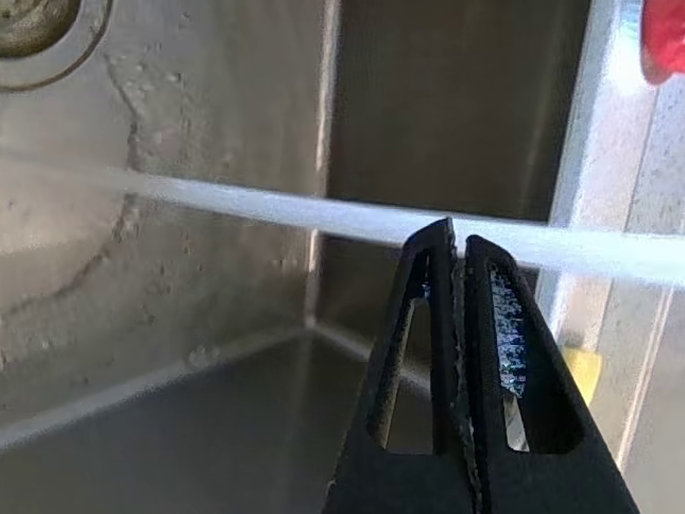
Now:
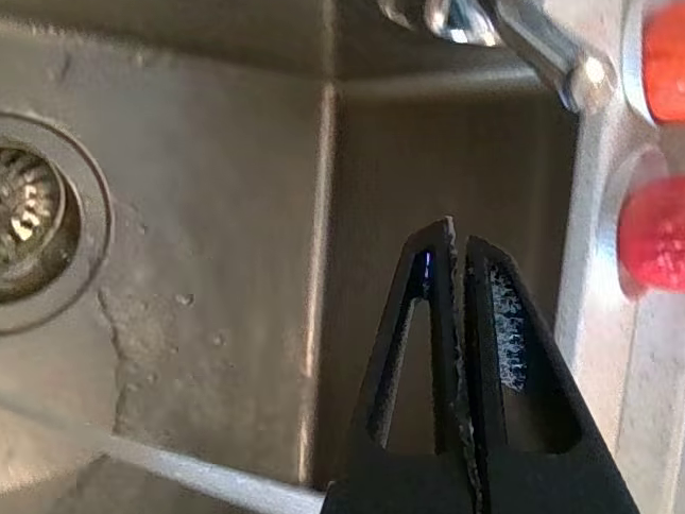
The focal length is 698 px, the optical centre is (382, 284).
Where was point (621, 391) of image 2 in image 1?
[631, 188]
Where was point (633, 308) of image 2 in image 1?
[652, 96]
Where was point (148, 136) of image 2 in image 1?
out of view
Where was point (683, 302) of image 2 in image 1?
out of view
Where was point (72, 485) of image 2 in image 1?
[90, 250]
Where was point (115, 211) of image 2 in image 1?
out of view
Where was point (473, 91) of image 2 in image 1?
out of view
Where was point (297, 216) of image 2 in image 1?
out of view
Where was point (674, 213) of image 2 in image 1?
out of view
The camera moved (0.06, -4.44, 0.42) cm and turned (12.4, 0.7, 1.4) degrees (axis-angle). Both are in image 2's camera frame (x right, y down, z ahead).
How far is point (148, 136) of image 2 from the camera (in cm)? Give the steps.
Same point in image 1: out of view, so can't triangulate
Depth by eye ≈ 44.1 cm
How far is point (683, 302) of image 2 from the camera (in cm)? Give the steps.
Same point in image 1: out of view, so can't triangulate
Depth by eye ≈ 50.9 cm
